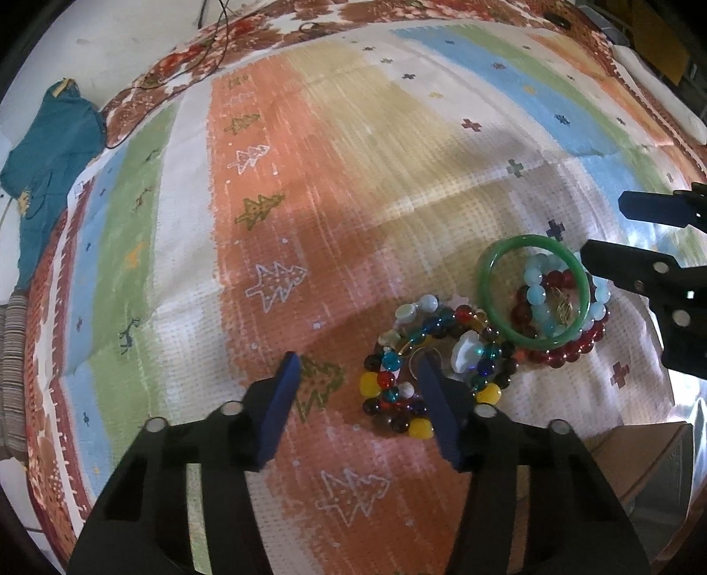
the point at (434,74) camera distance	229mm.
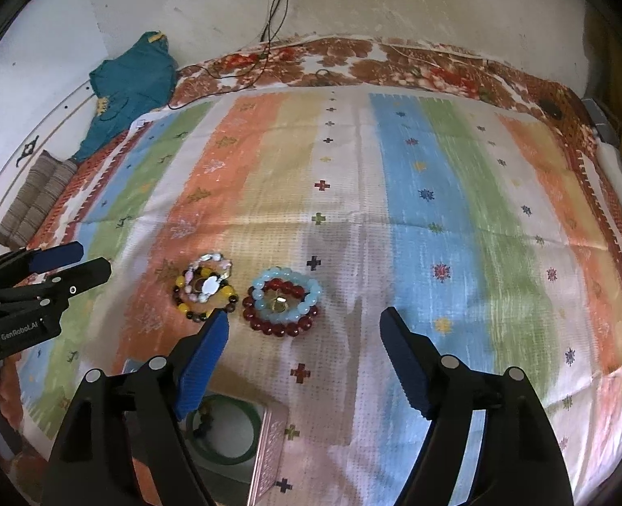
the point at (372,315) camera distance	233mm.
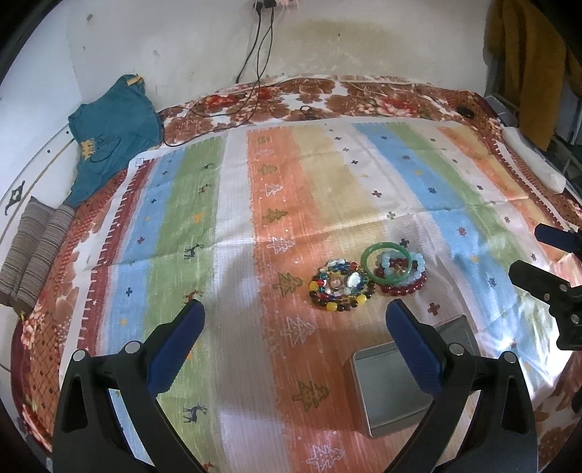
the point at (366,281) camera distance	290mm.
